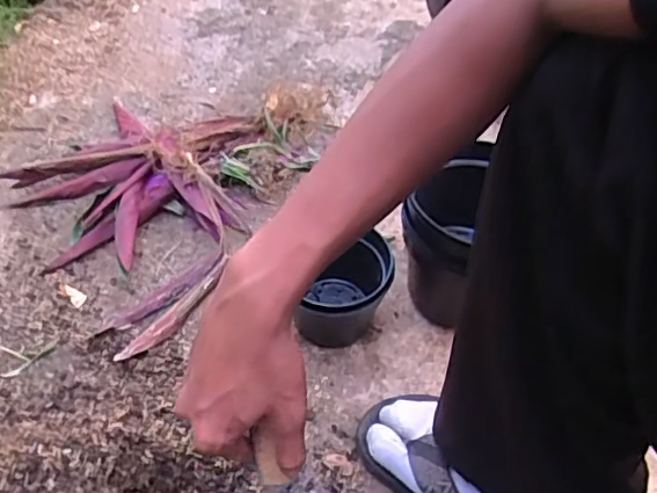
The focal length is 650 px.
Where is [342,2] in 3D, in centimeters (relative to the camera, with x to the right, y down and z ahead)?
(2.8, -49.3, 131.2)

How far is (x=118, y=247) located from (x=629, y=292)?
64.2 centimetres

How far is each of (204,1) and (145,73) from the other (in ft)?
0.87

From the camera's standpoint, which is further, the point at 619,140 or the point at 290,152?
the point at 290,152

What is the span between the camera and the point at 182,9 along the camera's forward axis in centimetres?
128.7

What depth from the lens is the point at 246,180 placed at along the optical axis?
0.92 metres

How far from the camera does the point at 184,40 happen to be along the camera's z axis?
1.21m

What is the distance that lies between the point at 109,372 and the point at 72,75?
0.62 metres

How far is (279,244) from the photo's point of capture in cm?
38.4

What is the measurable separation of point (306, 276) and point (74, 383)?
48.2 centimetres

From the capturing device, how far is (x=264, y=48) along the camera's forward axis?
1.21 m

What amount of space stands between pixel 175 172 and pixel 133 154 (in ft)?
0.21

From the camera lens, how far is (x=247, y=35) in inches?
48.61

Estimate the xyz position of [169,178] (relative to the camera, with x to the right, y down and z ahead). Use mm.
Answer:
(-218, -94, 884)

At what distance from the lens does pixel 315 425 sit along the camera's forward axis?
713 mm

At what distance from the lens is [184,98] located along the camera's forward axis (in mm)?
1099

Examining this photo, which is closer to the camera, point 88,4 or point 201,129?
point 201,129

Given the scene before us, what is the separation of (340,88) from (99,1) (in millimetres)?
583

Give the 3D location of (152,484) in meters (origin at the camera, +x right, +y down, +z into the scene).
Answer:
(-0.172, 0.232, 0.627)

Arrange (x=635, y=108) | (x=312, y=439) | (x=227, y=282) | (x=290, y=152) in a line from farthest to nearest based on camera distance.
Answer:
(x=290, y=152)
(x=312, y=439)
(x=227, y=282)
(x=635, y=108)

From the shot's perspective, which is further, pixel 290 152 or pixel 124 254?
pixel 290 152

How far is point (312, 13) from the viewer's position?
127.5 cm

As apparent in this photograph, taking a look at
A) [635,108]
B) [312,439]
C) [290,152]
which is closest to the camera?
[635,108]
